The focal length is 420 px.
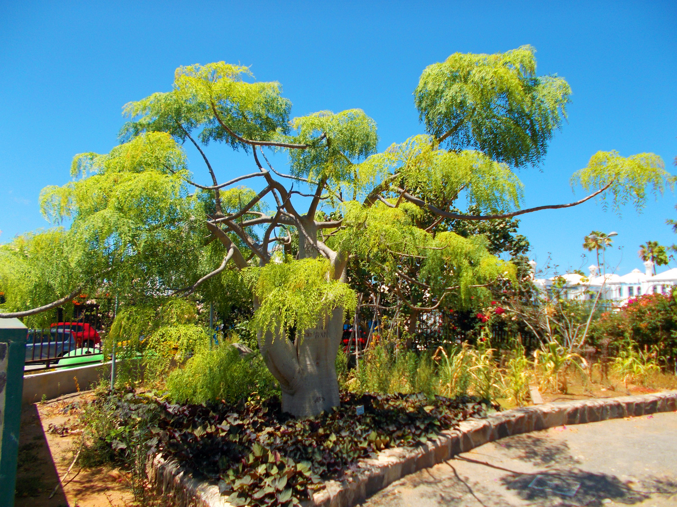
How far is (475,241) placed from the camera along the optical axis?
19.5ft

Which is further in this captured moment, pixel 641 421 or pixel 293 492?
pixel 641 421

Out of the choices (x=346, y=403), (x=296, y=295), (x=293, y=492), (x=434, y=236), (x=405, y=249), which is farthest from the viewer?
(x=434, y=236)

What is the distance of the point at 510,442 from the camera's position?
5152 millimetres

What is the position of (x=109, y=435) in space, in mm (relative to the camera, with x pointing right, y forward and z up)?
(-2443, 4531, -1946)

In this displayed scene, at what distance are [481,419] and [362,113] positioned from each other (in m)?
3.94

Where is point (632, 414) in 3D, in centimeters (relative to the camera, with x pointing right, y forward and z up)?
(433, 626, -238)

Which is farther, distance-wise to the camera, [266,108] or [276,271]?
[266,108]

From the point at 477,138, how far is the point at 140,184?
302cm

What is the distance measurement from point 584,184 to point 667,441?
3793 millimetres

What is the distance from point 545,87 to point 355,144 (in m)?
1.93

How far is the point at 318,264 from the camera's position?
401 centimetres

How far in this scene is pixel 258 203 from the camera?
7285 millimetres

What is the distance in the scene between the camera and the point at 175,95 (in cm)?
464

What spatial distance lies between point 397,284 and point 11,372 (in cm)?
489

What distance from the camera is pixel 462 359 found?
7.23 m

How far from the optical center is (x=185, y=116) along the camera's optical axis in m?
4.75

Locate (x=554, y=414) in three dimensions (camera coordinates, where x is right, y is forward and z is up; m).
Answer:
(2.93, 5.75, -2.19)

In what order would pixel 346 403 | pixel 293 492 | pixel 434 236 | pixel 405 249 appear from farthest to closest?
pixel 434 236 → pixel 346 403 → pixel 405 249 → pixel 293 492

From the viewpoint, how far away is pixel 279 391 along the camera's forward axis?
19.6 feet

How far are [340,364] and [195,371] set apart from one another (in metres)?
2.60

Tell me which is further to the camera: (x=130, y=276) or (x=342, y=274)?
(x=342, y=274)

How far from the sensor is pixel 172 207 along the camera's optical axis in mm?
3621
